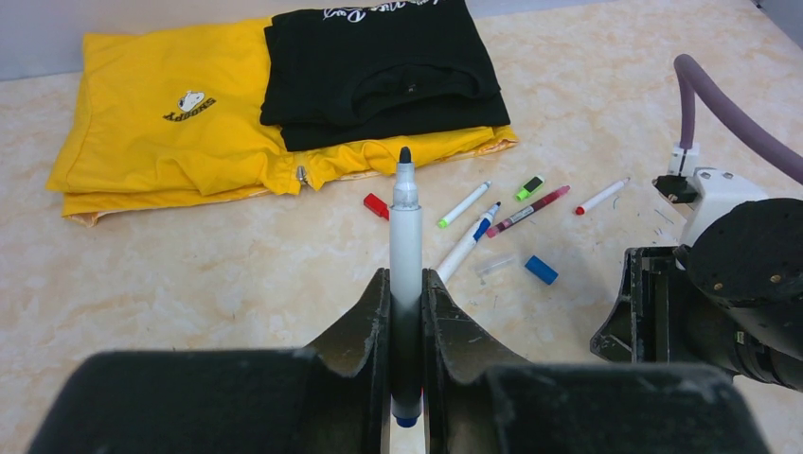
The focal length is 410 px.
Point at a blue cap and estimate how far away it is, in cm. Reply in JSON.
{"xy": [539, 269], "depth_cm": 40.1}
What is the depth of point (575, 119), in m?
0.52
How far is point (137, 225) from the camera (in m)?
0.41
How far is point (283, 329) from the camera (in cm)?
37.4
